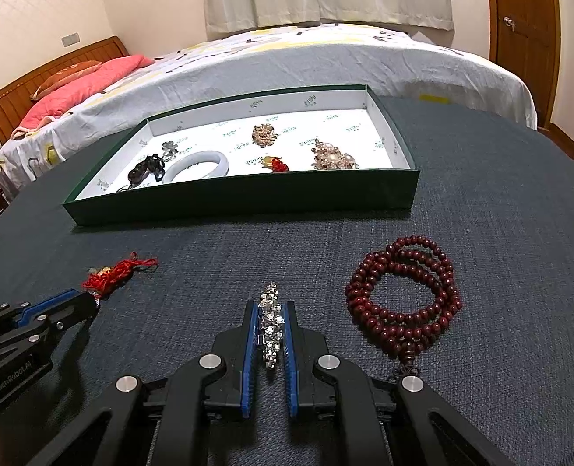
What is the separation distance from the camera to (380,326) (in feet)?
0.392

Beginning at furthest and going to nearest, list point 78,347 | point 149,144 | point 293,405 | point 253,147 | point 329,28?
point 329,28 → point 149,144 → point 253,147 → point 78,347 → point 293,405

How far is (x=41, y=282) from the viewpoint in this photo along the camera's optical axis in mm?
184

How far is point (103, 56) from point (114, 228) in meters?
2.207

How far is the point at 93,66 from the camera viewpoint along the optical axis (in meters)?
1.026

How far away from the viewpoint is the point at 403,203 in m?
0.181

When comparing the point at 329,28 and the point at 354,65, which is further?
the point at 329,28

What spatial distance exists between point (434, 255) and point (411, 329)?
59mm

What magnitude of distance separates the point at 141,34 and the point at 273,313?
8.001 feet

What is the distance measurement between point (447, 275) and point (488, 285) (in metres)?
0.038

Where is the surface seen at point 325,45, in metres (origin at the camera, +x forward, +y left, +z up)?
(0.418, -0.079, 0.355)

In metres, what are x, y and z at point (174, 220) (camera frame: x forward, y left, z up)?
(0.212, 0.094, 0.011)

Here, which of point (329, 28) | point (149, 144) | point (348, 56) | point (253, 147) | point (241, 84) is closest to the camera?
point (253, 147)

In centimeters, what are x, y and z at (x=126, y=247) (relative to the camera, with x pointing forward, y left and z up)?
(19.8, 13.5, -1.1)

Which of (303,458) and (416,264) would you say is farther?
(416,264)

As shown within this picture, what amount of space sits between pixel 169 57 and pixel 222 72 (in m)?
1.270

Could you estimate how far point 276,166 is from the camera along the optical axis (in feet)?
0.748

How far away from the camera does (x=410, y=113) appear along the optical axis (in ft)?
1.115

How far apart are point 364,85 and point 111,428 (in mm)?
379

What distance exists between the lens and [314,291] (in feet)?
0.493

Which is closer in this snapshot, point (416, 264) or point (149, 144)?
point (416, 264)

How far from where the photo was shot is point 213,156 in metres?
0.266

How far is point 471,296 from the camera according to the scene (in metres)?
0.130
